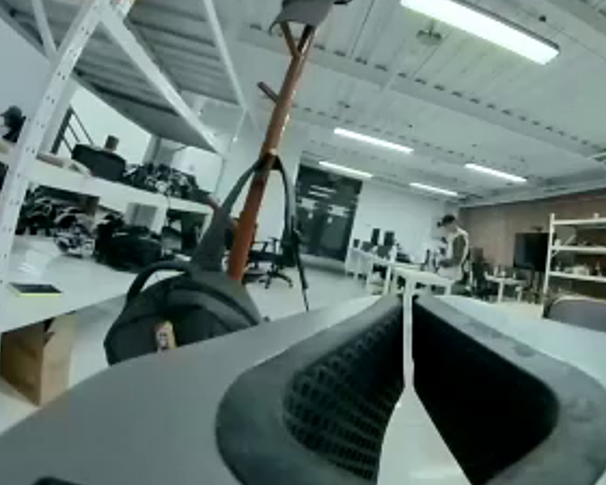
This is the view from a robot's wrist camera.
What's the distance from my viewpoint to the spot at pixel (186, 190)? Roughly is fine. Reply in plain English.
Measured from the camera, the spot at pixel (186, 190) is 2.1m away.

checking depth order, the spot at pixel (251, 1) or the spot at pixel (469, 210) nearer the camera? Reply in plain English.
Between the spot at pixel (251, 1) and the spot at pixel (469, 210), the one closer to the camera is the spot at pixel (251, 1).

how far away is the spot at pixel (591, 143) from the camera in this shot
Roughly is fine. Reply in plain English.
The z-distance from the camera to the spot at pixel (591, 143) is 3.1m.

